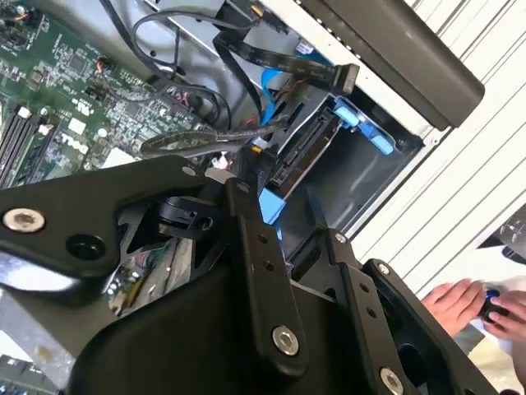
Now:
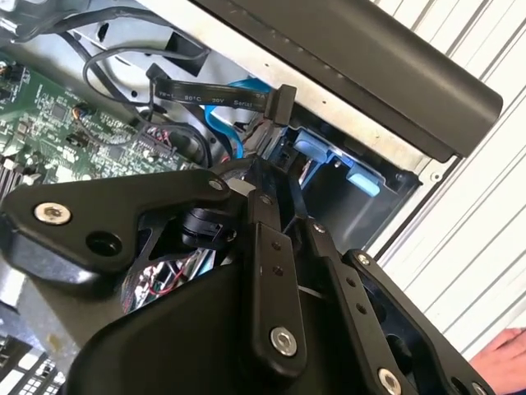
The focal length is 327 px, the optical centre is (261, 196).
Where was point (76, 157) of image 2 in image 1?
[91, 111]
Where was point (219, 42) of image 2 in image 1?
[294, 20]
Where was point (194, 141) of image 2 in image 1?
[208, 103]
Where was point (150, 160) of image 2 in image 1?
[168, 118]
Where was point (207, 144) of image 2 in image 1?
[219, 107]
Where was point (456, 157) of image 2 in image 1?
[450, 127]
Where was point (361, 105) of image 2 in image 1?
[391, 82]
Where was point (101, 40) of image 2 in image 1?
[156, 2]
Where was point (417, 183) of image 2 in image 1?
[420, 146]
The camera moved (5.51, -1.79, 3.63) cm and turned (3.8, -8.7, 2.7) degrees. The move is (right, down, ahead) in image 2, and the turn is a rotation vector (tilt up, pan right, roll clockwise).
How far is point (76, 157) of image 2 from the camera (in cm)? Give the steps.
Same point in image 1: (91, 111)
Lens distortion: small
Corrected for the turn = (91, 111) rotated by (-3.8, 8.7, -2.7) degrees = (149, 145)
Disparity in x = 149 - 76 = 73 px
Pixels from centre = 149 - 261 = -112 px
Depth = (focal length * move right - pixels from centre * move ahead) / disparity = (327 * 5.51 - (-112) * 3.63) / 73 = (1801.77 - (-406.56)) / 73 = 2208.33 / 73 = 30.3 cm
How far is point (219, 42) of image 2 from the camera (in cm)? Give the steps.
Same point in image 1: (294, 20)
Lens distortion: small
Corrected for the turn = (294, 20) rotated by (-3.8, 8.7, -2.7) degrees = (335, 41)
Disparity in x = 335 - 219 = 116 px
Pixels from centre = 335 - 261 = 74 px
Depth = (focal length * move right - pixels from centre * move ahead) / disparity = (327 * 5.51 - 74 * 3.63) / 116 = (1801.77 - 268.62) / 116 = 1533.15 / 116 = 13.2 cm
